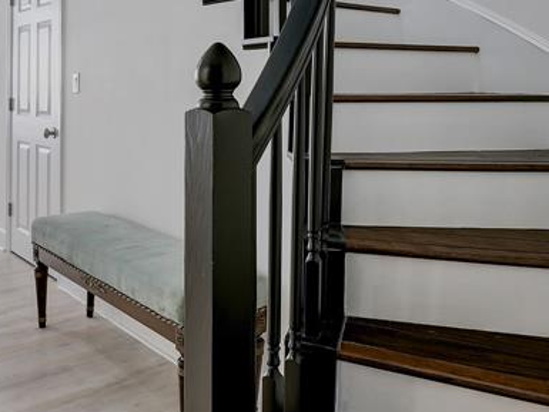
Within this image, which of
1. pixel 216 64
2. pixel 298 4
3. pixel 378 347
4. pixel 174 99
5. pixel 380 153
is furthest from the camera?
pixel 174 99

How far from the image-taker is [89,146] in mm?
3581

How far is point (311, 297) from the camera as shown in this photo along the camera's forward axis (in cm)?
169

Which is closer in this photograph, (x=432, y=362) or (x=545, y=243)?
(x=432, y=362)

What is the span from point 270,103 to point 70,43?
2.83 m

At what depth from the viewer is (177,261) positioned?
2.59 m

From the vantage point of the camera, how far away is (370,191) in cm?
200

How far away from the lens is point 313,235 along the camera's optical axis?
169cm

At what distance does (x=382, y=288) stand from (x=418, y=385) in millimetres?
317

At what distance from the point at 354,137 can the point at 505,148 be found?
57 cm

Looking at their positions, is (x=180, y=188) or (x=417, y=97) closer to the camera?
(x=417, y=97)

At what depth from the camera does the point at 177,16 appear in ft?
9.10

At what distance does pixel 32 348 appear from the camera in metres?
3.15

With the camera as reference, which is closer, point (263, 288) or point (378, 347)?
point (378, 347)

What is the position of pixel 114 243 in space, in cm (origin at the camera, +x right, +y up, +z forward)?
(-68, -15, 284)

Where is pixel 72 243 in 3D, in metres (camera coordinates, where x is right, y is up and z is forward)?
(-0.91, -0.16, 2.96)

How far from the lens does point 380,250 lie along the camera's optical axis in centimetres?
175

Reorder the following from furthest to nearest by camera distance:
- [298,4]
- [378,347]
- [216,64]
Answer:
[378,347]
[298,4]
[216,64]

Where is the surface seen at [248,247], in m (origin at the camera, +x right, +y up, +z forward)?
(-0.05, -0.07, 1.21)

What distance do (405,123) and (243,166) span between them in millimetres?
1300

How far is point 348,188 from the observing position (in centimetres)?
200

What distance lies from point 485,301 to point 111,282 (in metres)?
1.48

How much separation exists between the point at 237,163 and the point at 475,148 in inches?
59.4
